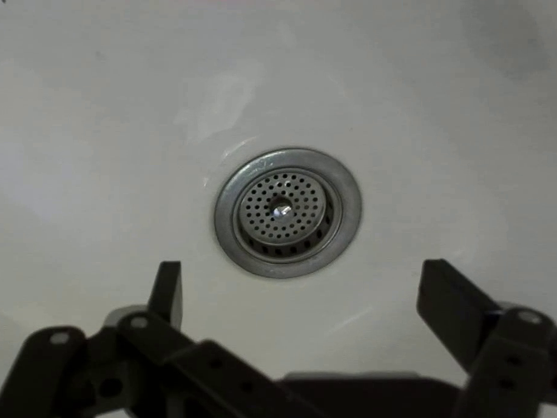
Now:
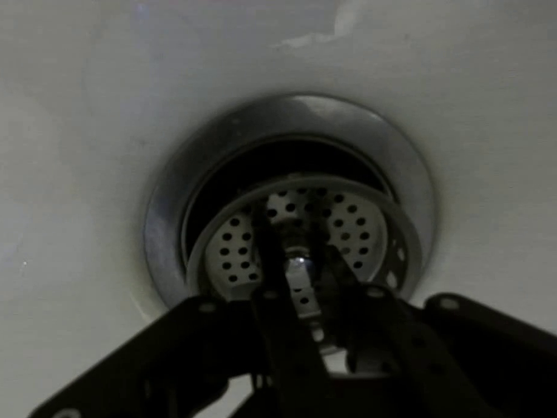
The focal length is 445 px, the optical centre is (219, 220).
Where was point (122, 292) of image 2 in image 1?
[200, 236]
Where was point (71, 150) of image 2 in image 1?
[189, 166]
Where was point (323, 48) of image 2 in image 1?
[313, 131]
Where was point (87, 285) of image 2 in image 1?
[183, 231]
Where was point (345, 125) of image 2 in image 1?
[320, 165]
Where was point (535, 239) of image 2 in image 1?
[408, 226]
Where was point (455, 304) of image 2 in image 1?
on the gripper
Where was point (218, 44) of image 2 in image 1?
[265, 125]
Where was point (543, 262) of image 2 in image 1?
[412, 237]
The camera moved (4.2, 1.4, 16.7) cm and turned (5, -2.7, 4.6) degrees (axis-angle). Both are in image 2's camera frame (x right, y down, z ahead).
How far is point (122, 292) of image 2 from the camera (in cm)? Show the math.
In image 1: (200, 236)
Lens distortion: small
With the camera's turn undone = (200, 236) rotated by (-5, 2.7, -4.6) degrees = (224, 276)
Parallax in x = 224 - 122 = 102 px
Pixels from centre = 224 - 219 = 5 px
Depth = (focal length * move right - pixels from centre * move ahead) / parallax = (445 * 4.2 - 5 * 16.7) / 102 = (1869 - 83.5) / 102 = 1785.5 / 102 = 17.5 cm
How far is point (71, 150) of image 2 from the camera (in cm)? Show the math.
In image 1: (189, 166)
Lens distortion: small
With the camera's turn undone = (189, 166) rotated by (-5, 2.7, -4.6) degrees = (207, 207)
Parallax in x = 207 - 71 = 136 px
Pixels from centre = 207 - 219 = -12 px
Depth = (focal length * move right - pixels from centre * move ahead) / parallax = (445 * 4.2 - (-12) * 16.7) / 136 = (1869 - (-200.4)) / 136 = 2069.4 / 136 = 15.2 cm
